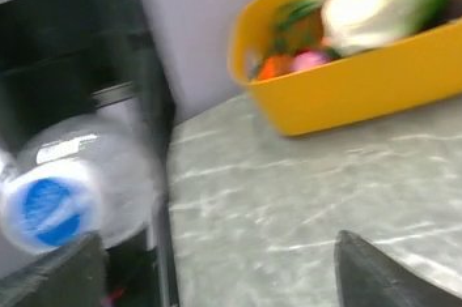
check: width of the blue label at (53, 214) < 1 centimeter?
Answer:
No
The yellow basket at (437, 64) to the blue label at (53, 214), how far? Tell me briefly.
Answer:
roughly 51.3 centimeters
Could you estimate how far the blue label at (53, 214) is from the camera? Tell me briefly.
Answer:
Somewhere near 17.9 centimeters.
